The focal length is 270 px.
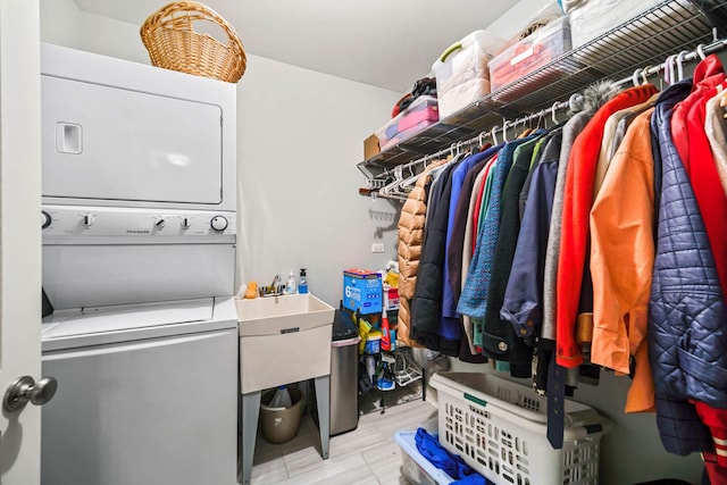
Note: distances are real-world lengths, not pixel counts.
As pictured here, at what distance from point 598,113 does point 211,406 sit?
1.68 m

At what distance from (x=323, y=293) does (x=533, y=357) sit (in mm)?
1709

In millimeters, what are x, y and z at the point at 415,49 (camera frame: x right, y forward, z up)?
(389, 2045, 1454)

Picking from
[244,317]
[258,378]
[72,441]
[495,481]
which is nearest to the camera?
[72,441]

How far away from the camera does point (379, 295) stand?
2.12m

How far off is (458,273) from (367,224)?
1.55m

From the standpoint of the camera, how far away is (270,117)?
7.00 ft

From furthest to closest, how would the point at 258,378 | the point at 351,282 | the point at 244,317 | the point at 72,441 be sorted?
the point at 351,282 → the point at 244,317 → the point at 258,378 → the point at 72,441

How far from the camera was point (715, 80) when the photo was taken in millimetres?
647

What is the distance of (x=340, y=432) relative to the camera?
1831 mm

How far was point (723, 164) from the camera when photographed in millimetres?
553

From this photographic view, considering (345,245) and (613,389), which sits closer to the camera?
(613,389)

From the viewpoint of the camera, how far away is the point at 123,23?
5.69ft

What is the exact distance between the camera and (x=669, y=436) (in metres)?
0.56

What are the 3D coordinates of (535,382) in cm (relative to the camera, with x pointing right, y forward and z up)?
(52, 82, -42)

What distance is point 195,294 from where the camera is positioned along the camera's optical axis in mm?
1387

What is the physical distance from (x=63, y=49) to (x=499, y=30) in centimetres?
229

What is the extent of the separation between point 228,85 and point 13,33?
89cm

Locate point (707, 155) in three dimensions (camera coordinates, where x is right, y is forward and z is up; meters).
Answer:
(0.74, 0.58, 0.19)

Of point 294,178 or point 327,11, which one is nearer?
point 327,11

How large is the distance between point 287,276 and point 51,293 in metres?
1.26

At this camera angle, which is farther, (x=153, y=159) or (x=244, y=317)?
(x=244, y=317)

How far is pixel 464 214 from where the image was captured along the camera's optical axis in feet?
3.50
